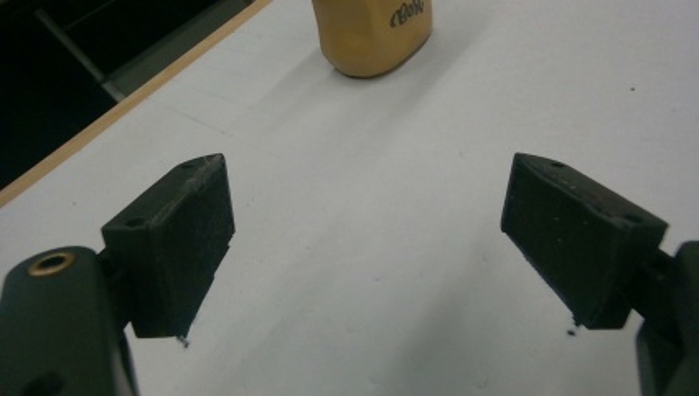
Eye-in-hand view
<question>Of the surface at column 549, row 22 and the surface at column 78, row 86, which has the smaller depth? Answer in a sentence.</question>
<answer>Of the two, the surface at column 549, row 22 and the surface at column 78, row 86, the one nearest the camera is the surface at column 549, row 22.</answer>
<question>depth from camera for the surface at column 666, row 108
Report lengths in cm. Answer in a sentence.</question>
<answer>From the lens, the surface at column 666, row 108 is about 16.2 cm away.</answer>
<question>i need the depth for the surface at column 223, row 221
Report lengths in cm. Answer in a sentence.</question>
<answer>The depth of the surface at column 223, row 221 is 10.1 cm.</answer>
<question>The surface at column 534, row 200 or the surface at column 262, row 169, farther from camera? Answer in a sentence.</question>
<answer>Between the surface at column 534, row 200 and the surface at column 262, row 169, the more distant from the lens is the surface at column 262, row 169.</answer>
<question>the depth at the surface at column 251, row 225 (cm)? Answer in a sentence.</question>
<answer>The surface at column 251, row 225 is at a depth of 20.0 cm.</answer>
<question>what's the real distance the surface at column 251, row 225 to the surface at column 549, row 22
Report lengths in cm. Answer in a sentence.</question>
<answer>The distance separating the surface at column 251, row 225 and the surface at column 549, row 22 is roughly 22.6 cm.</answer>
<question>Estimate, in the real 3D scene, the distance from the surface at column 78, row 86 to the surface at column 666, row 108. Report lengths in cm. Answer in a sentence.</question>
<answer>distance from the surface at column 78, row 86 to the surface at column 666, row 108 is roughly 169.9 cm</answer>
